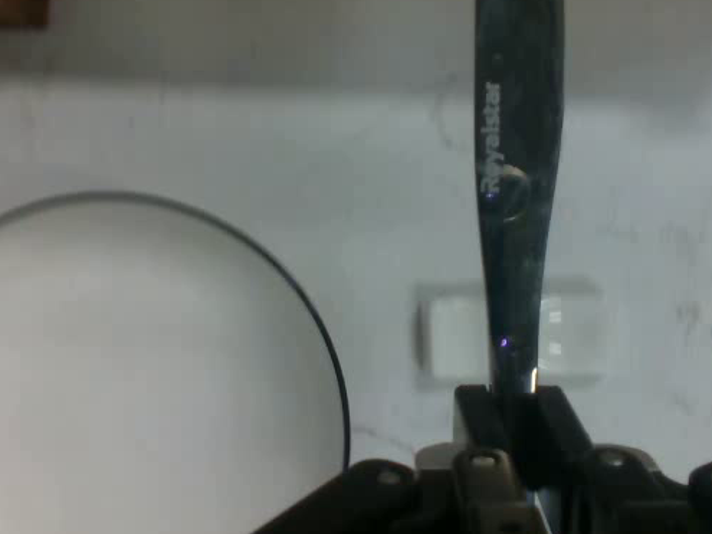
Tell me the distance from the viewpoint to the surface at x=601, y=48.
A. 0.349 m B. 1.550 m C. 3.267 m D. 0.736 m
A.
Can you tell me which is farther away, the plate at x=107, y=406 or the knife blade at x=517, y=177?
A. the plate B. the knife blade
A.
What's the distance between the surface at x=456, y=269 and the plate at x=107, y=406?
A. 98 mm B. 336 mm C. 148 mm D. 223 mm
C.
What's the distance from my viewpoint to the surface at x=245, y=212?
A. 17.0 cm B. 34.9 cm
B.
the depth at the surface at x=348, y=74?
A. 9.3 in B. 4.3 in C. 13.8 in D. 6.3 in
C.
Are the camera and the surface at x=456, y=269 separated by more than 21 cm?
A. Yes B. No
A.
